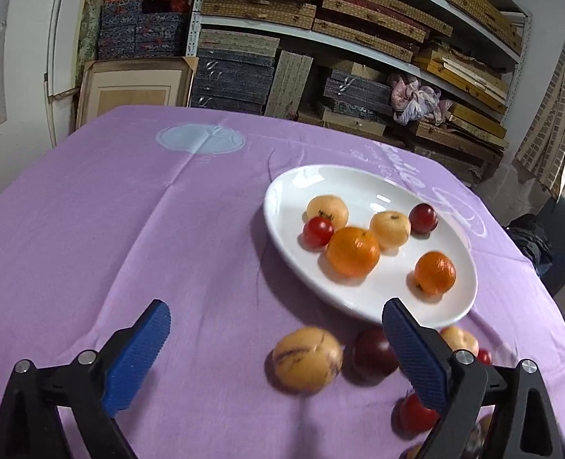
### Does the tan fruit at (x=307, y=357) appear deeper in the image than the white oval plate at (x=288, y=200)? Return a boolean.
False

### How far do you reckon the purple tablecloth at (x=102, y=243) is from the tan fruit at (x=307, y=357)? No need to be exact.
Straight line: 21 centimeters.

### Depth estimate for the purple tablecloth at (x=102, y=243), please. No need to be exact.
The depth is 21 centimeters.

